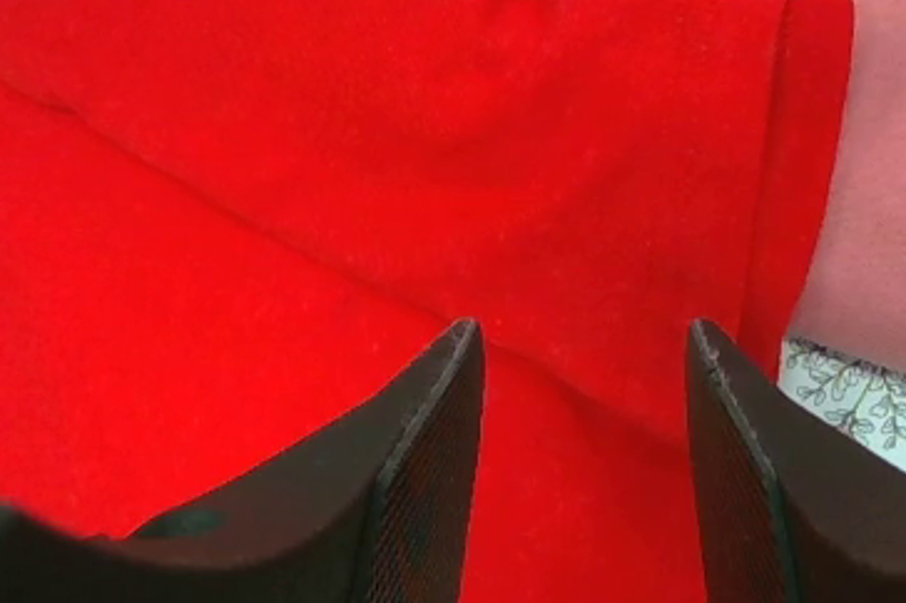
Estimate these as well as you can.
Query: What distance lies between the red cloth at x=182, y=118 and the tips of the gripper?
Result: 16.8 cm
